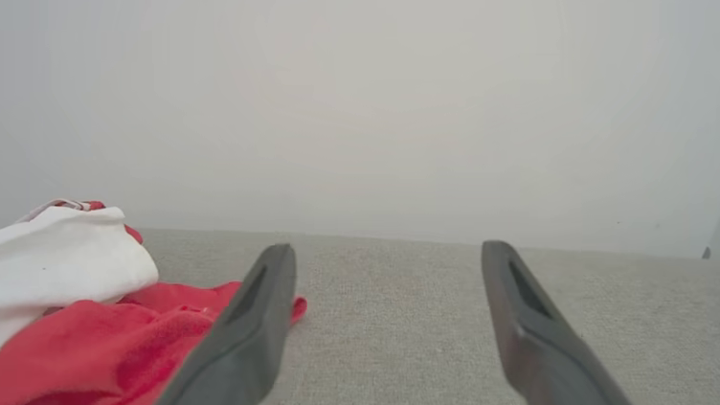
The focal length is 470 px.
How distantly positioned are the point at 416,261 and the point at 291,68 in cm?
28.6

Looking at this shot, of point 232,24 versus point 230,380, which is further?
point 232,24

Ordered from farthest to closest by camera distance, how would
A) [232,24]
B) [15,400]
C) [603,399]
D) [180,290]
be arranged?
[232,24], [180,290], [15,400], [603,399]

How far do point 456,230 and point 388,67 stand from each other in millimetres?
254

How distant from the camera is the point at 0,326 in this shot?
0.721 ft

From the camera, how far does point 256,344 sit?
82mm

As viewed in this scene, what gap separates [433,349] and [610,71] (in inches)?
17.98

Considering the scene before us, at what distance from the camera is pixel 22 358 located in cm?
20.0

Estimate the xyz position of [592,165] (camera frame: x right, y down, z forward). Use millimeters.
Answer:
(323, -52, 628)

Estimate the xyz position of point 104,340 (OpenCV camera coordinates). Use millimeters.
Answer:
(-115, 62, 222)

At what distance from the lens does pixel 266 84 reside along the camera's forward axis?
0.556 meters

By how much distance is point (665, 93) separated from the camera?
581 millimetres

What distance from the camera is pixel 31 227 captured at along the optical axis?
262mm

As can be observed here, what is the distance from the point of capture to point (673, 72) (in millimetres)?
568

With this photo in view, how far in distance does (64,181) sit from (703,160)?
33.91 inches

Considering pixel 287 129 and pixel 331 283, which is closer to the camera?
pixel 331 283

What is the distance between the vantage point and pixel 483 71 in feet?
1.840

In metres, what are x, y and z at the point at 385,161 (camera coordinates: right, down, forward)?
(0.033, -0.054, 0.612)

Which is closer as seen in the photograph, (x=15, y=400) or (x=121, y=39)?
(x=15, y=400)

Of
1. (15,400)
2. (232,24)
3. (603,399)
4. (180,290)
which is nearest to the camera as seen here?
(603,399)

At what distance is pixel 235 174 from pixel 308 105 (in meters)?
0.133

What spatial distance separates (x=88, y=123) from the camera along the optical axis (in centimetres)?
56.8

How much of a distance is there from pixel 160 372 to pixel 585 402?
0.214m
